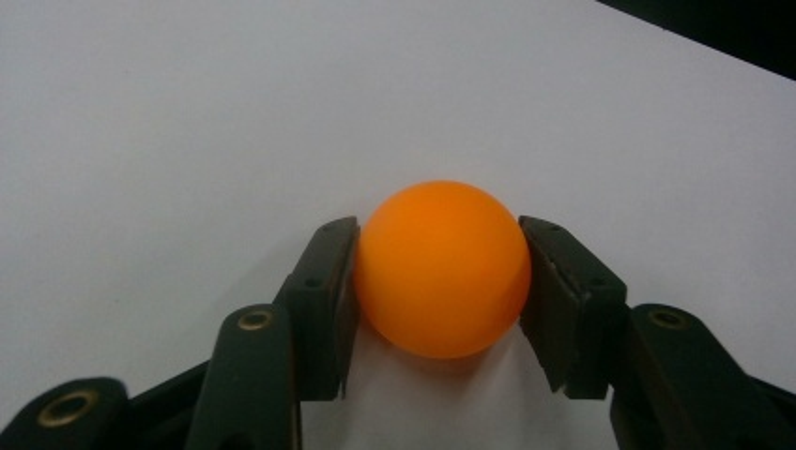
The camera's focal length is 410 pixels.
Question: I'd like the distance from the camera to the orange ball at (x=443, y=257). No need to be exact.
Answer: Around 3 in.

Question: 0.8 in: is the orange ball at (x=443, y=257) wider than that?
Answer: Yes.

